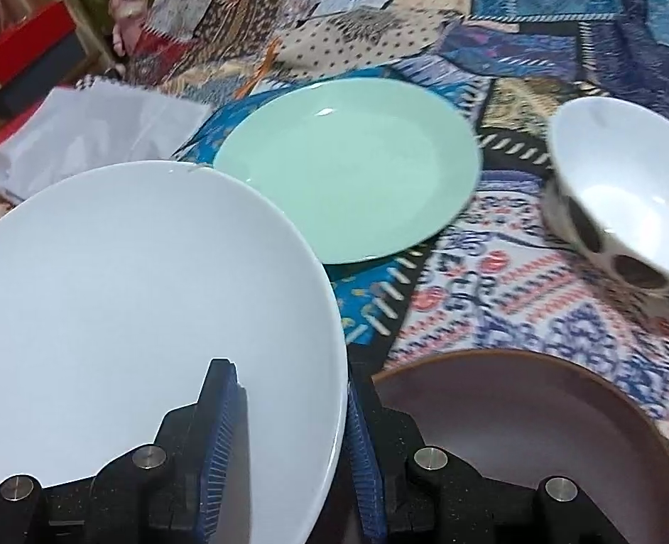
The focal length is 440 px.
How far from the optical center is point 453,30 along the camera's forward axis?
1.595ft

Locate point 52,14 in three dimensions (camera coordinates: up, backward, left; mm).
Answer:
(611, -738, 637)

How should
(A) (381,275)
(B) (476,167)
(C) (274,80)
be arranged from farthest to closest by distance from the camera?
(C) (274,80), (B) (476,167), (A) (381,275)

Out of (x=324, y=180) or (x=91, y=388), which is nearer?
(x=91, y=388)

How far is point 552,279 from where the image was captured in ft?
0.664

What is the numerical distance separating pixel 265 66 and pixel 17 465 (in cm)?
57.0

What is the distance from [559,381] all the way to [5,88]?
1.056 metres

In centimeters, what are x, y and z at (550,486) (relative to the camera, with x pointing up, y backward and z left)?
(-4.0, -6.9, -4.2)

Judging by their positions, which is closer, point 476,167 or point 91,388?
point 91,388

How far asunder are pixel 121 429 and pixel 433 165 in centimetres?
23.8

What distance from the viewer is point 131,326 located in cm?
14.4

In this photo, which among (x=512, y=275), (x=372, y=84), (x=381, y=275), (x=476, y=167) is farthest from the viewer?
(x=372, y=84)

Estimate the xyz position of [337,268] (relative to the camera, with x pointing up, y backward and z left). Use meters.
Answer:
(0.002, -0.246, -0.002)

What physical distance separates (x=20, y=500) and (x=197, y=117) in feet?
2.004

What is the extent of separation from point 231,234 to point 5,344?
11.0cm

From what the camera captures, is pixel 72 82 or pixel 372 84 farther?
pixel 72 82

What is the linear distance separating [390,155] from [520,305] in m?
0.144

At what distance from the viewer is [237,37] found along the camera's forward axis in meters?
0.833

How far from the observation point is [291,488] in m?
0.098

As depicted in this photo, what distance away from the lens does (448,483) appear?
0.231 ft

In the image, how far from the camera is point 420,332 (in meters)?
0.203

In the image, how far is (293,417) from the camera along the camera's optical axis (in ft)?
0.358

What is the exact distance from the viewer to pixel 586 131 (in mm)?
231
